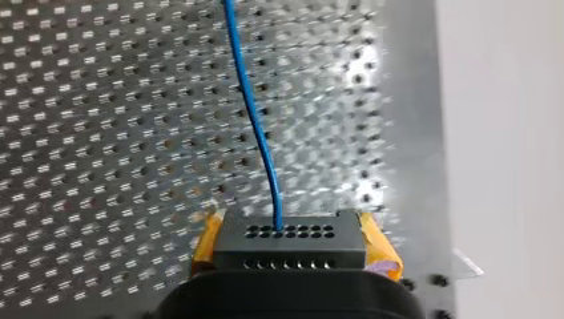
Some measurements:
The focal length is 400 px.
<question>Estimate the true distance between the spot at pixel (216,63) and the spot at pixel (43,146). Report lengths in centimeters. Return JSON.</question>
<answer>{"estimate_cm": 15}</answer>
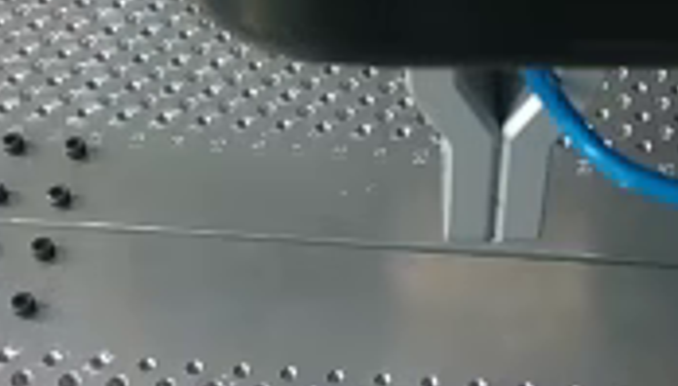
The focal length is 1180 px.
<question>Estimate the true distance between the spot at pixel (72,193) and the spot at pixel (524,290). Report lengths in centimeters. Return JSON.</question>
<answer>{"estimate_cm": 22}</answer>
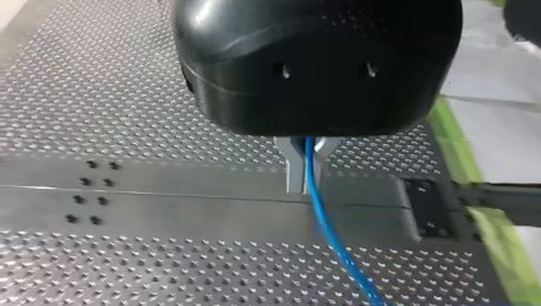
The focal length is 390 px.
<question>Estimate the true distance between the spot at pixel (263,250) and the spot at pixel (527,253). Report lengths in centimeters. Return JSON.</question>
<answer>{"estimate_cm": 35}</answer>
